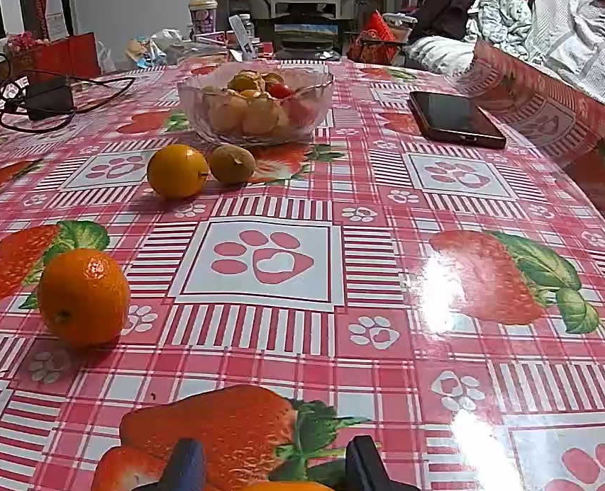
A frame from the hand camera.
(1) Tell me how far into the scene the surface at (148, 453) sits, measured from the camera.
(a) 20.5 cm
(b) 36.2 cm
(c) 6.6 cm
(d) 11.6 cm
Solution: (d)
(2) Tell me how far into the scene the surface at (399, 461) sits, measured from the camera.
(a) 21.3 cm
(b) 6.5 cm
(c) 3.6 cm
(d) 11.8 cm
Solution: (d)
(3) Tell me how far into the scene the surface at (430, 306) sits, measured from the camera.
(a) 17.9 cm
(b) 10.3 cm
(c) 53.8 cm
(d) 31.0 cm
Solution: (a)
(4) Tell me how far into the scene the surface at (285, 3) sits, measured from the camera.
(a) 1065.4 cm
(b) 2245.2 cm
(c) 505.5 cm
(d) 239.9 cm
Solution: (c)
(5) Tell me how far into the scene the surface at (462, 161) sits, measured from the camera.
(a) 19.6 cm
(b) 32.7 cm
Solution: (b)
(6) Tell me how far into the scene the surface at (375, 283) sits, measured from the camera.
(a) 10.5 cm
(b) 19.1 cm
Solution: (b)
